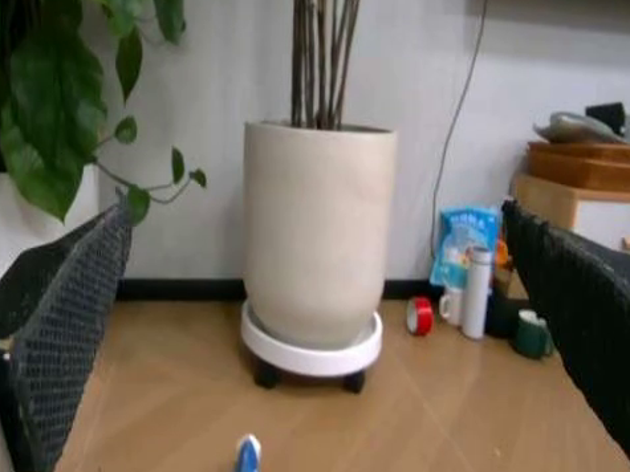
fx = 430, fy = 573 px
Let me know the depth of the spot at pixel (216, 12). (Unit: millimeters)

Maybe 1351 mm.

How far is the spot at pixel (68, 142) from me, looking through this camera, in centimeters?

Depth: 79.4 cm.

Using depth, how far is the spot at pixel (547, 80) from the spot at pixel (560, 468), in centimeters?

111.2 cm

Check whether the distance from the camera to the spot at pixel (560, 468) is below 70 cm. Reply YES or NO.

NO

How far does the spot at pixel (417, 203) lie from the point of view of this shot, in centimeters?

161.9 cm.

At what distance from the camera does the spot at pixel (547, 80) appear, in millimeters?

The spot at pixel (547, 80) sits about 1666 mm away.

